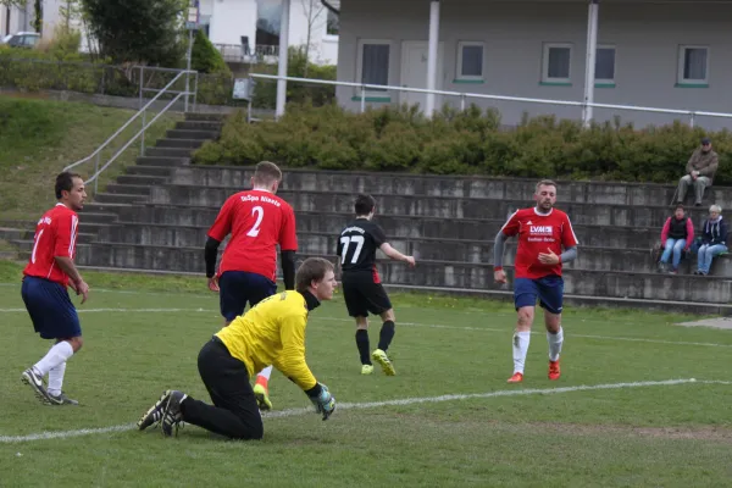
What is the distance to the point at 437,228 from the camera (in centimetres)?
2766

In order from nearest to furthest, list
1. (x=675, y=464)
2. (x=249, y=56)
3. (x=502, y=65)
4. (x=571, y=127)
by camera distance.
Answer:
1. (x=675, y=464)
2. (x=571, y=127)
3. (x=502, y=65)
4. (x=249, y=56)

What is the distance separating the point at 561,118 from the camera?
103ft

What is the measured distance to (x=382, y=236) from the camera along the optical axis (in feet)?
44.1

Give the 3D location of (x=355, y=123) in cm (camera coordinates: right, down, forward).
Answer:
(-26, -304, 3188)

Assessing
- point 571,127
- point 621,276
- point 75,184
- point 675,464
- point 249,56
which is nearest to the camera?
point 675,464

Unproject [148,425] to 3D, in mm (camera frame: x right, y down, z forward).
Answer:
(-1479, 1230, 8555)

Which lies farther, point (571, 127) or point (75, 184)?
point (571, 127)

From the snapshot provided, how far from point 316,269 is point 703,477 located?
282 centimetres

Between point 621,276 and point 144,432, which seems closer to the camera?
point 144,432

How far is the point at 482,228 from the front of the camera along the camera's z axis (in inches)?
1080

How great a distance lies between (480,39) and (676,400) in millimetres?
26859

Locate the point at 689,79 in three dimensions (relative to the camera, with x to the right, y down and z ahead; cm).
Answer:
(918, -465, 3569)

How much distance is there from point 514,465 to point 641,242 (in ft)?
63.2

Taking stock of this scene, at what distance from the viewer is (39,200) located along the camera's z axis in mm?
31984

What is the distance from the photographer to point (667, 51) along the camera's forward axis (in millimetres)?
35656

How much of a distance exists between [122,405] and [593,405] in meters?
4.07

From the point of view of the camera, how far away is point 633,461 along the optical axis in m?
8.18

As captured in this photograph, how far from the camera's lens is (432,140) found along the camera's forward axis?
3080 centimetres

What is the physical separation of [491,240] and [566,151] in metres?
3.61

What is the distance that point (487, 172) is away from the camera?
29891 millimetres

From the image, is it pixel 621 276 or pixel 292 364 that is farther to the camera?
pixel 621 276

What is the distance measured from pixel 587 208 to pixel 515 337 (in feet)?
49.6
